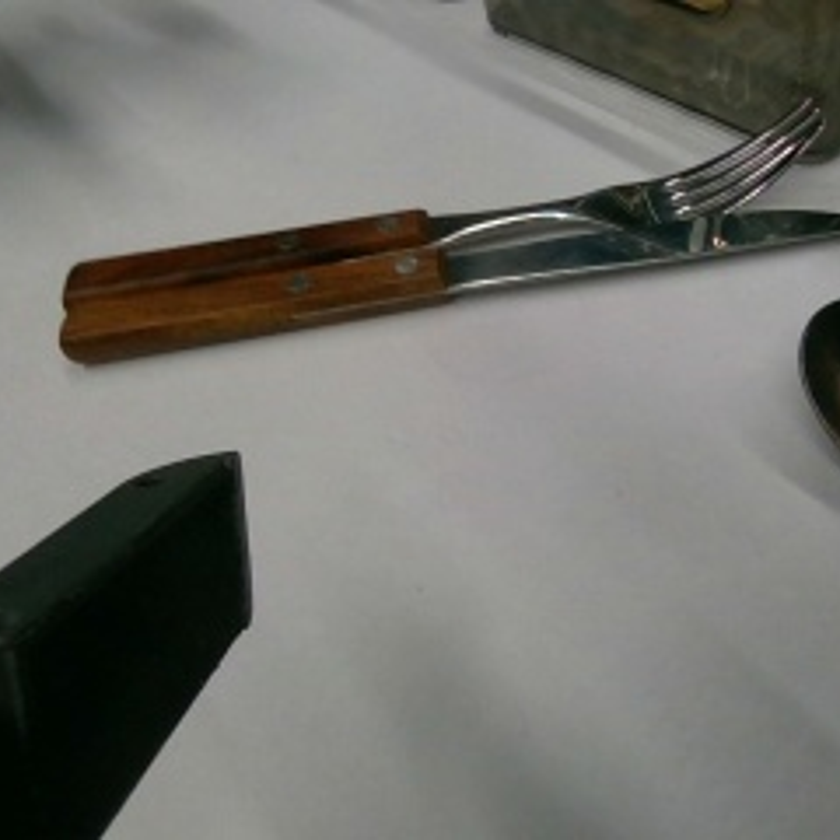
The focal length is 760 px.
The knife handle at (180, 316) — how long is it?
approx. 98 millimeters

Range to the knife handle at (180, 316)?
approx. 188 millimeters

